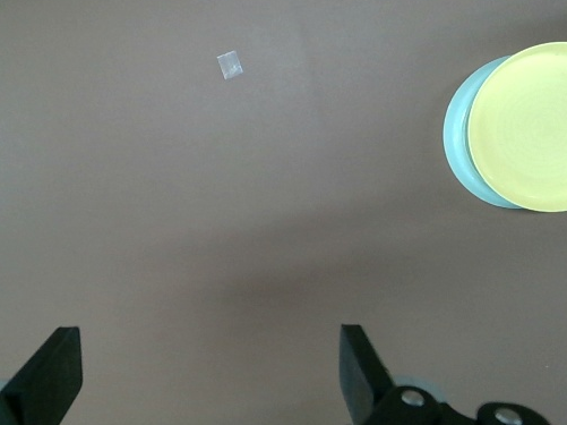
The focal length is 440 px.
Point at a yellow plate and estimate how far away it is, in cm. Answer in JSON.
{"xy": [540, 125], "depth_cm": 44.9}
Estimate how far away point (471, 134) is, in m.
0.45
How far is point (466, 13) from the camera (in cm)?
50.4
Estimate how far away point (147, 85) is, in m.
0.55
